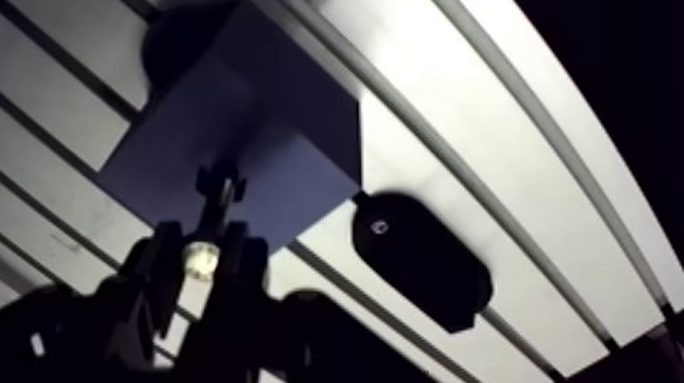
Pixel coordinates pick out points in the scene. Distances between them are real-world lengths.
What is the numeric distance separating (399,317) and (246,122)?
20.1 cm

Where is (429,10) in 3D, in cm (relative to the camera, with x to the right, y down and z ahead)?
(3.9, -7.9, 23.0)

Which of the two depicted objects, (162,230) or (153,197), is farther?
(153,197)

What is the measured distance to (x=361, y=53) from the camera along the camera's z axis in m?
0.243

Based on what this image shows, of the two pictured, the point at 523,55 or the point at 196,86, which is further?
the point at 523,55

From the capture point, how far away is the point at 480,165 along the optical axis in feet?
0.903

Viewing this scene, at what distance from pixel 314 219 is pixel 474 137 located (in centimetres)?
10.3

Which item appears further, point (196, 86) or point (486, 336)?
point (486, 336)

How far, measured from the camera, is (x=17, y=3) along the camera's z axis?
22.4 centimetres

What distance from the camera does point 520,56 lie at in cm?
24.1

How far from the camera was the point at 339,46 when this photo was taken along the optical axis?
246 mm

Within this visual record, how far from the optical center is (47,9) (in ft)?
0.746

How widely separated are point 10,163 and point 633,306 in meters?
0.415

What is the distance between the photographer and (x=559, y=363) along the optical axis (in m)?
0.372

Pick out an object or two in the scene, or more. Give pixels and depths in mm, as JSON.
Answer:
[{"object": "black part holder", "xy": [420, 256], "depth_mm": 291}]

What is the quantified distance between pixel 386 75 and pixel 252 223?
94 mm

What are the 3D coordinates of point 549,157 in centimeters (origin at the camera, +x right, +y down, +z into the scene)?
(10.9, -1.7, 27.2)

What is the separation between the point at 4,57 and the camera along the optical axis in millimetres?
242
